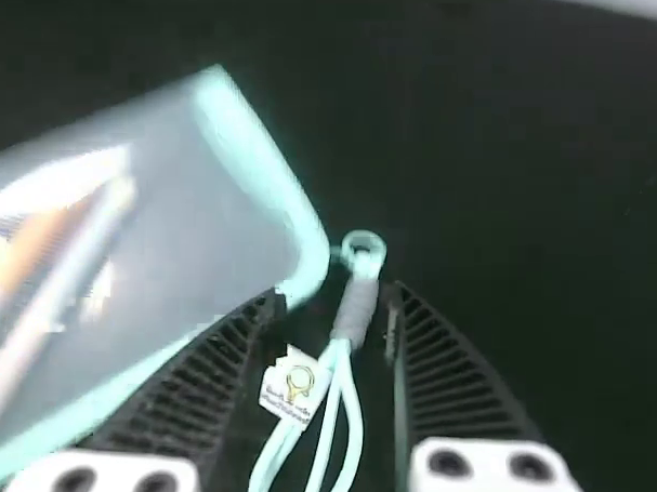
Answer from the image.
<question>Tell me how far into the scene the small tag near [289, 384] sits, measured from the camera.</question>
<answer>22.5 cm.</answer>
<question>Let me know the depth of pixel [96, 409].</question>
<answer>21.8 cm.</answer>
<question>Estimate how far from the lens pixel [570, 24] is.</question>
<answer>34.1 cm.</answer>
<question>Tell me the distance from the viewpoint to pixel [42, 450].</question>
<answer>20.9 cm.</answer>
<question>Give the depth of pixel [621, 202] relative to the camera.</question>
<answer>29.4 cm.</answer>
